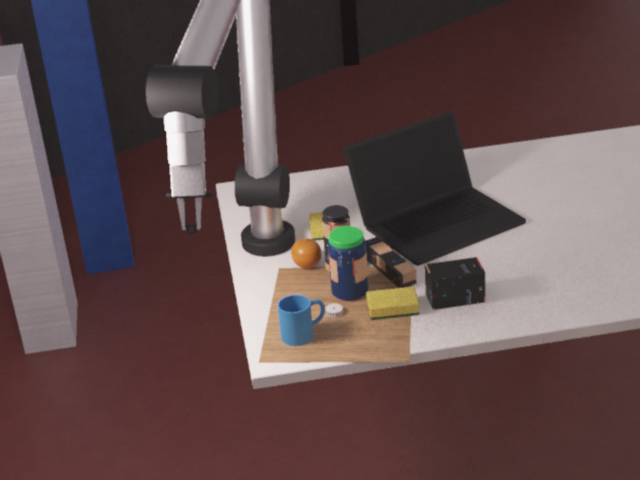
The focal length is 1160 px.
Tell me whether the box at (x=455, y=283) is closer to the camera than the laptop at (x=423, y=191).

Yes.

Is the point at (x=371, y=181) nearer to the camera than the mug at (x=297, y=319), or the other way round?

The mug at (x=297, y=319) is closer.

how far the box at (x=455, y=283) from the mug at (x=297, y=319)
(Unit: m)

Around 0.35 m, point to point.

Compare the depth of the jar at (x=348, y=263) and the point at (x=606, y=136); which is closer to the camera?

The jar at (x=348, y=263), I think.

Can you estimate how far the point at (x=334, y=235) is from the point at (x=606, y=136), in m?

I'd say 1.04 m.

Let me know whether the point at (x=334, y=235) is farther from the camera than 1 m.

Yes.

